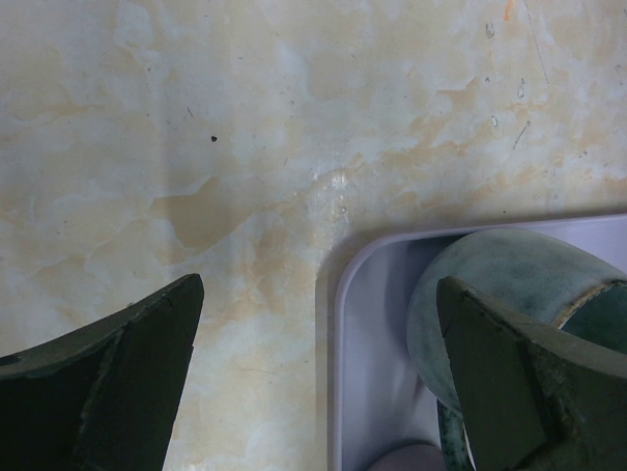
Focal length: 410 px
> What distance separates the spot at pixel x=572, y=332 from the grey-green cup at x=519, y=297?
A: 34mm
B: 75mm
B
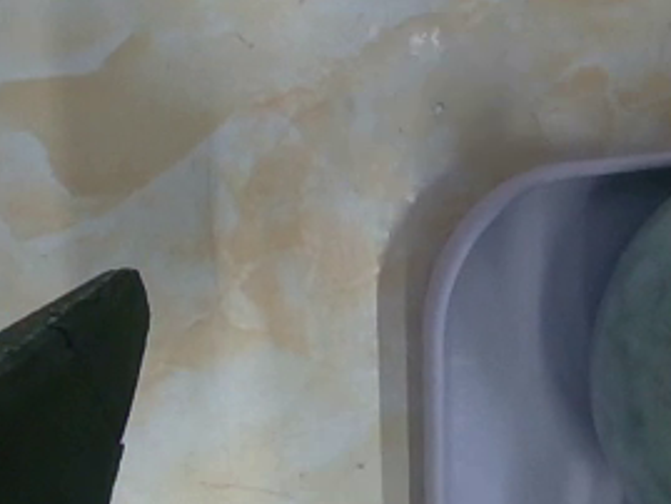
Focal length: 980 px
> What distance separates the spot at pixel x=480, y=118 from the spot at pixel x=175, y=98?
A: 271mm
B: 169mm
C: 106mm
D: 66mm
D
